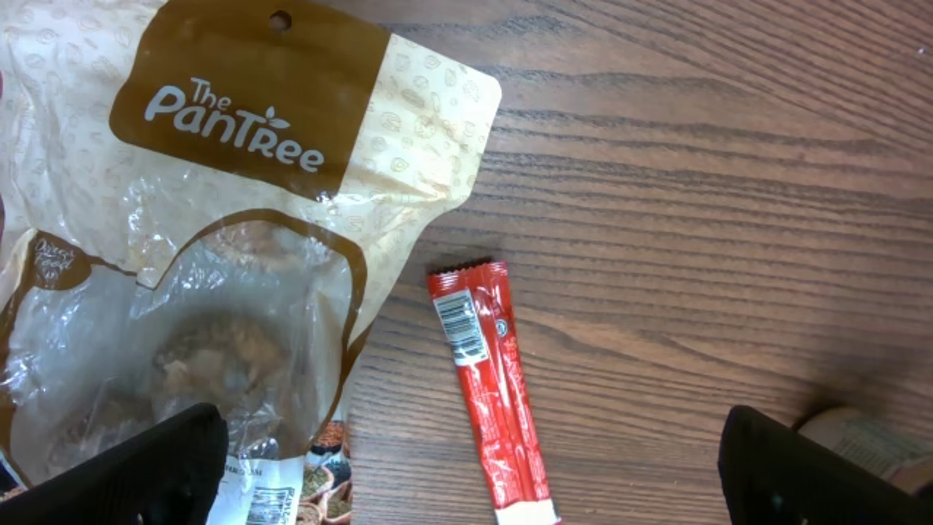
Would the beige plastic snack pouch seen at (244,137) remain out of reach after the fingertips travel 6 centimeters straight toward it? Return a boolean. true
Compared with the beige plastic snack pouch seen at (244,137), is the small red sachet seen at (471,293) on the right or the left in the picture? right
Ignoring horizontal offset, is the beige plastic snack pouch seen at (244,137) down or up from the small red sachet seen at (471,293) in the frame? up
Does a forward move of 24 centimeters leave the gripper's fingertips short of the small red sachet seen at (471,293)? Return a boolean. false
